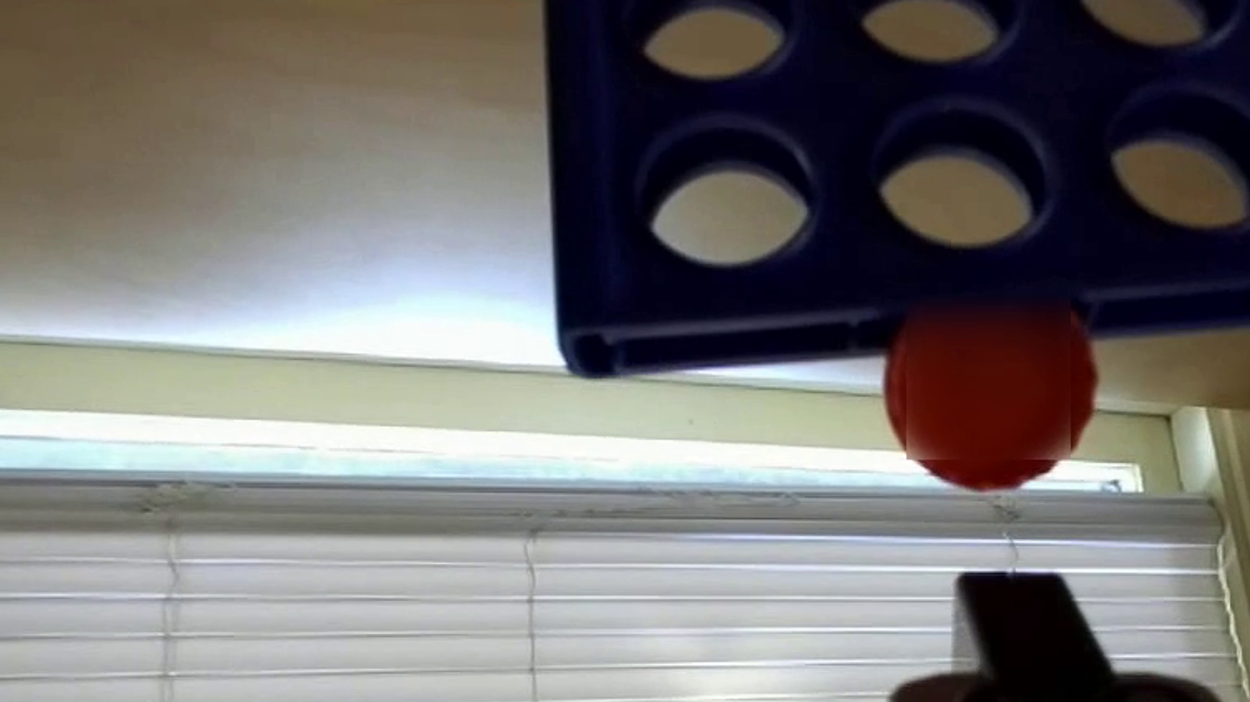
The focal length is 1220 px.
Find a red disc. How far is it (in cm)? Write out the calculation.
Location: (986, 367)
Edges: (887, 406), (1094, 393)
Size in pixels = √((1094 - 887)² + (406 - 393)²) = 207 px
Real size ≈ 2.9 cm
Distance from the camera = focal length · real size / size in pixels = 1220 · 2.9 / 207 = 17.1 cm
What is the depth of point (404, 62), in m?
0.473
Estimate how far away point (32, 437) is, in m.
0.711
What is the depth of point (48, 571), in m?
0.658
